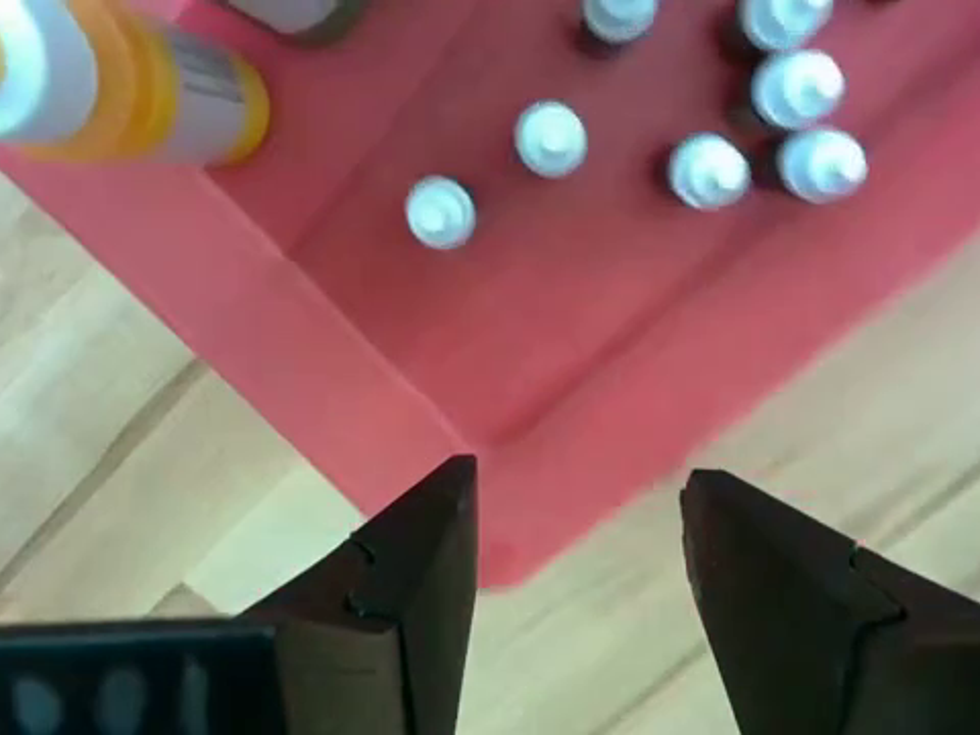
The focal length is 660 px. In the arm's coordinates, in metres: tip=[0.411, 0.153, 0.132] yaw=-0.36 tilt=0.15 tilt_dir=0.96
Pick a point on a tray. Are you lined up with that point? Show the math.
Tray: pixel (544, 388)
Spot straight below the gripper: (546, 361)
Offset right in the picture ~ -0.001 m
Offset up in the picture ~ -0.010 m
Picture right, in the arm's axes = (cos(yaw), sin(yaw)) = (cos(-0.36), sin(-0.36)) = (0.936, -0.352)
Picture up, in the arm's axes = (-sin(yaw), cos(yaw)) = (0.352, 0.936)
Move = offset right * picture right + offset up * picture up = -0.001 * (0.936, -0.352) + (-0.010) * (0.352, 0.936) = (-0.004, -0.009) m
New position = tip + move = (0.411, 0.153) + (-0.004, -0.009) = (0.407, 0.144) m
Distance to move = sqrt((-0.004)**2 + (-0.009)**2) = 0.010 m
Lined up (within 0.02 m)? 0.010 < 0.02, so yes
